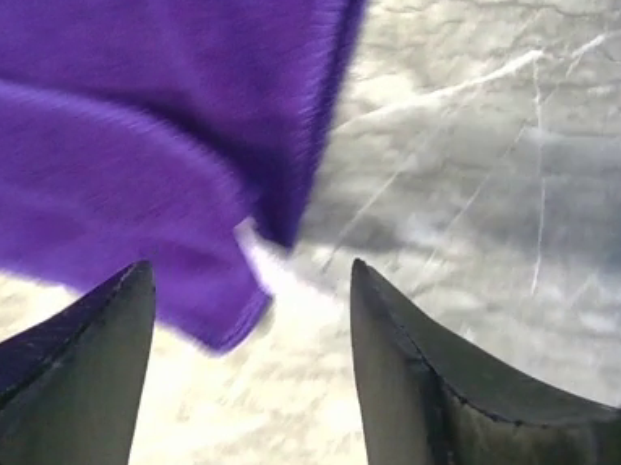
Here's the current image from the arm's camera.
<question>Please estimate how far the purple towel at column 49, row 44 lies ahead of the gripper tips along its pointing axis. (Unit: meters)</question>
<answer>Approx. 0.072 meters.</answer>
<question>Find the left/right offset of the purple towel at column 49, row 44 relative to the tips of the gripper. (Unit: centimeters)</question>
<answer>Roughly 6.1 centimeters to the left.</answer>
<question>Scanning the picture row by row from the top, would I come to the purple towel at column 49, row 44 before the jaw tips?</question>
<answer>Yes.</answer>
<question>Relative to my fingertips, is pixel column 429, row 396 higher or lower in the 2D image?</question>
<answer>Pixel column 429, row 396 is lower in the 2D image.</answer>
